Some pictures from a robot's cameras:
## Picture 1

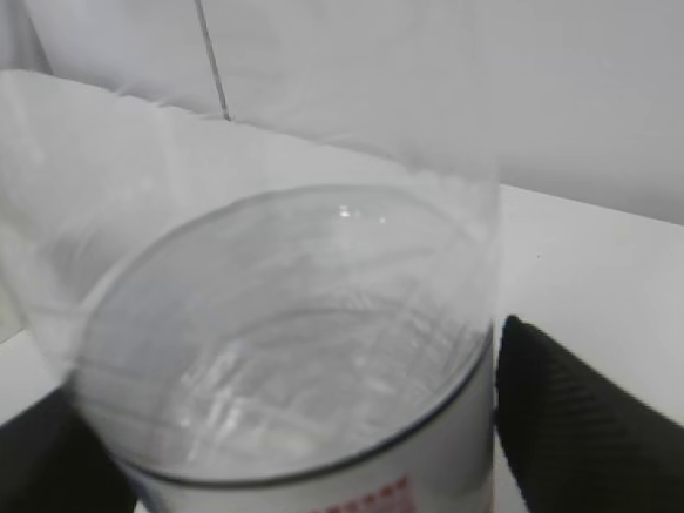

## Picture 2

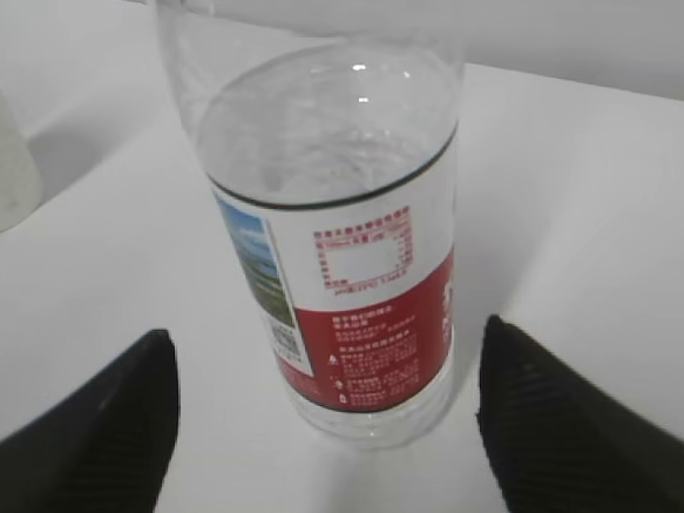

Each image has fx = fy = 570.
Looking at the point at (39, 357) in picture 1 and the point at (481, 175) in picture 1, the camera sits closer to the point at (39, 357) in picture 1.
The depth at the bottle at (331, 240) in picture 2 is 5.1 inches.
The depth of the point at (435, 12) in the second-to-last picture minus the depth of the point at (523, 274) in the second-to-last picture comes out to 1.9 inches.
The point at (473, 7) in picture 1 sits 12.2 inches from the camera.
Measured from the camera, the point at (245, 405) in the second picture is 9.2 inches away.
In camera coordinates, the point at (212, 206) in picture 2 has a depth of 12.6 inches.
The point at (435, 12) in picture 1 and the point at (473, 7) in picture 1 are 0.9 inches apart.
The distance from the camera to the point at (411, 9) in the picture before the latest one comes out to 13.1 inches.
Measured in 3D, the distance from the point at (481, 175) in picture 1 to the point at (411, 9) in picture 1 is 4.2 inches.
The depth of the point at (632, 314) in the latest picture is 9.4 inches.
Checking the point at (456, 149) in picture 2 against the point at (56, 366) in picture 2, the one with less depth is the point at (56, 366) in picture 2.
